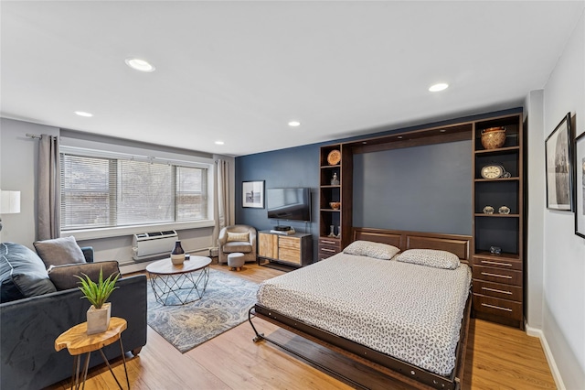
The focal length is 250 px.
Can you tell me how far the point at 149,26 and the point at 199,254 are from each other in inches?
199

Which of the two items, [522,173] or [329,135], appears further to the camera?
[329,135]

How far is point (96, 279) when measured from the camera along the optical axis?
6.88ft

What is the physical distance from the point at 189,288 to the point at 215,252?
2.07 meters

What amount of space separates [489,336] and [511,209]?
153 cm

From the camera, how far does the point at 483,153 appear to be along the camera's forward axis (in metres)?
3.08

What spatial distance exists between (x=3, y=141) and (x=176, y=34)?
11.9 feet

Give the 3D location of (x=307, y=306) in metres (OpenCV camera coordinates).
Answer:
(0.13, 0.98, 2.17)

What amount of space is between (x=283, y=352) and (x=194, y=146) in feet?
14.1

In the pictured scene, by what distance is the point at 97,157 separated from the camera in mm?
4422

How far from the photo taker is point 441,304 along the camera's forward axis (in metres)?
1.98

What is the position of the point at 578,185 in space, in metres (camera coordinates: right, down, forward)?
(1.77, -0.06, 1.53)

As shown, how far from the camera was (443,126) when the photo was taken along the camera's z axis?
3.21 m

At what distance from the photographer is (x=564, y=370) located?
1804 millimetres

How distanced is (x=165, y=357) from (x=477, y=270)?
137 inches

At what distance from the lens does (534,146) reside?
2592 millimetres

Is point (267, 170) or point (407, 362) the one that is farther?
point (267, 170)

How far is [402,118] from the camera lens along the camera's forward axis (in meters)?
3.40

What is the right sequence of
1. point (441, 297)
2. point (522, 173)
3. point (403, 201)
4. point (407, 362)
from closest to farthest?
point (407, 362)
point (441, 297)
point (522, 173)
point (403, 201)

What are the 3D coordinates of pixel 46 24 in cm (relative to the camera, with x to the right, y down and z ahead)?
(-153, -106, 153)

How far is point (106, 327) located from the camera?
1732mm

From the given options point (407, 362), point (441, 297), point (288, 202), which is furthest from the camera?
point (288, 202)

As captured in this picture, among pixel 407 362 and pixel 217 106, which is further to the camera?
pixel 217 106
